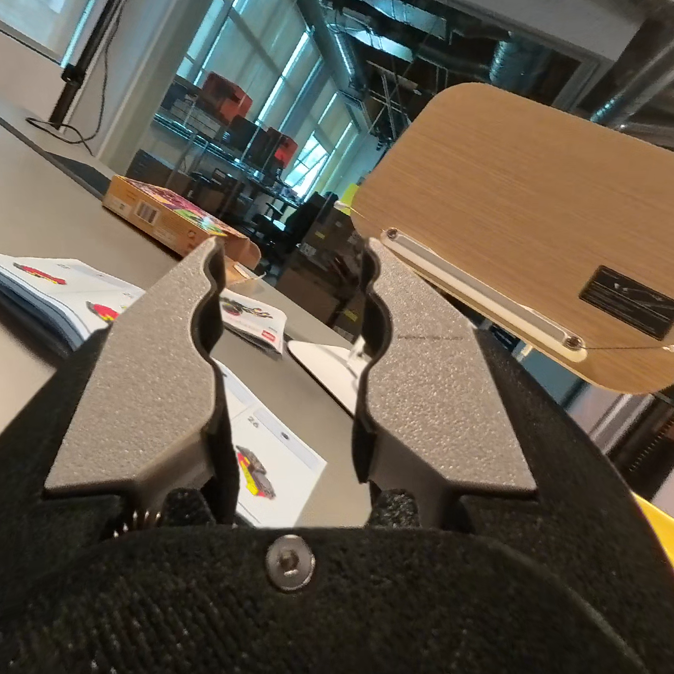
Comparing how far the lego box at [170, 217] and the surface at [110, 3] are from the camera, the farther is the surface at [110, 3].
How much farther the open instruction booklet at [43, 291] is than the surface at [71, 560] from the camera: 17.3 cm.
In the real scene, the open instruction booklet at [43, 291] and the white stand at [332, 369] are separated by 30.8 cm, point to point.
